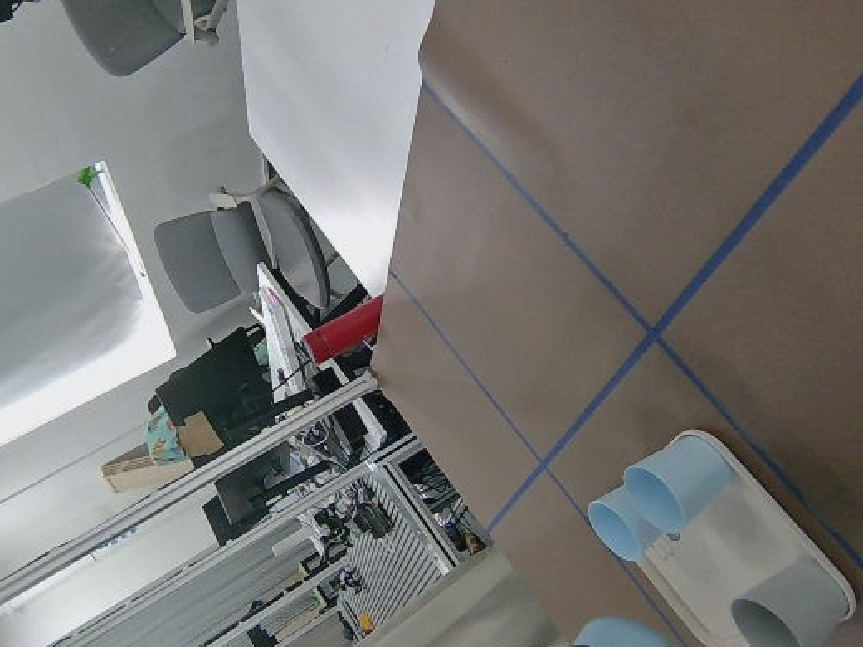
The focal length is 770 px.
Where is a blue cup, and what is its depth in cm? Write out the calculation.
Location: (679, 478)
Edge pixels: (641, 513), (709, 445)
Size in the image = √((709 - 641)² + (513 - 445)²) = 96 px
True size ≈ 9.6 cm
Depth = focal length · true size / size in the image = 770 · 9.6 / 96 = 77.0 cm
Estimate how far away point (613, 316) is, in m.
0.809
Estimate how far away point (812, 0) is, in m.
0.476
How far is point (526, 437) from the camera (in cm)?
112.4
